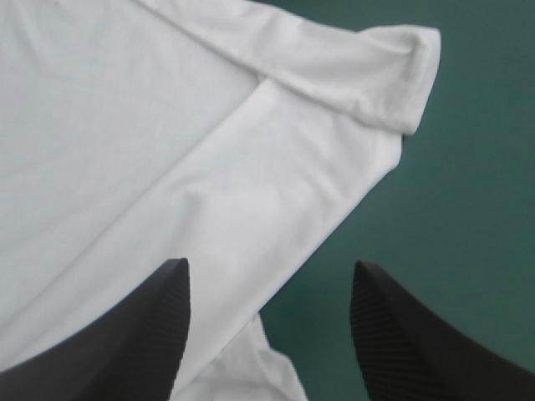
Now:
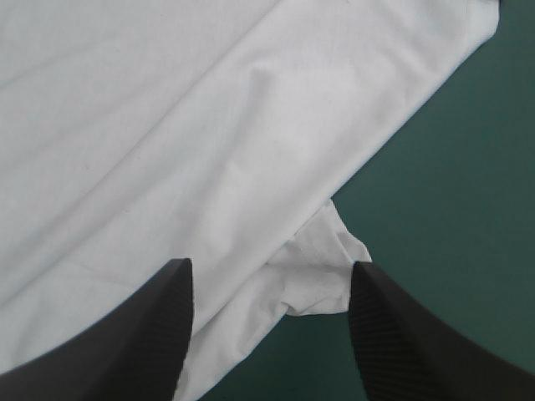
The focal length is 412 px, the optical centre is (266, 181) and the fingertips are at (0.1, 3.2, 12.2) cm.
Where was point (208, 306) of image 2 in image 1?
out of view
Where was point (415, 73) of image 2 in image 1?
[330, 197]
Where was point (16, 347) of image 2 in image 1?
out of view
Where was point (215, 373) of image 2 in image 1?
out of view
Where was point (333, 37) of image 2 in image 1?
[259, 163]
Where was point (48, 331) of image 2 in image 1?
out of view
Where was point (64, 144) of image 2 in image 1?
[3, 259]
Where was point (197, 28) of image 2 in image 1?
[136, 152]
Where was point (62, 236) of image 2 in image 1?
out of view
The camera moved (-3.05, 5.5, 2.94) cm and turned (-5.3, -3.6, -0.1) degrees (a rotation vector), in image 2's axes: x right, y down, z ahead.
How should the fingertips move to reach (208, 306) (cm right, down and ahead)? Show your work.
In image 1: out of view, so can't triangulate
Depth ~ 25.9 cm
Right of the camera = (x - centre x) * depth / focal length = (208 - 266) * 25.9 / 412 = -3.6 cm
Down from the camera = (y - centre y) * depth / focal length = (306 - 181) * 25.9 / 412 = 7.9 cm
Offset = (right, down, depth) - fingertips = (-3.6, 7.9, 25.9) - (0.1, 3.2, 12.2) = (-3.7, 4.7, 13.7) cm
Would closing now pinch that exact spot? no
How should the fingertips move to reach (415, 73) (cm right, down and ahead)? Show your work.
In image 1: (330, 197)
Lens distortion: small
Without the rotation = (330, 197) rotated by (5.3, 3.6, 0.1) degrees = (357, 159)
Disparity in y = 159 - 73 = 86 px
Pixels from centre = 159 - 181 = -22 px
Depth = (focal length * move down - pixels from centre * move ahead) / disparity = (412 * 5.5 - (-22) * 2.94) / 86 = (2266 - (-64.68)) / 86 = 2330.68 / 86 = 27.1 cm
Right of the camera = (x - centre x) * depth / focal length = (415 - 266) * 27.1 / 412 = 9.8 cm
Down from the camera = (y - centre y) * depth / focal length = (73 - 181) * 27.1 / 412 = -7.1 cm
Offset = (right, down, depth) - fingertips = (9.8, -7.1, 27.1) - (0.1, 3.2, 12.2) = (9.7, -10.3, 14.9) cm
Would closing now pinch that exact spot? no
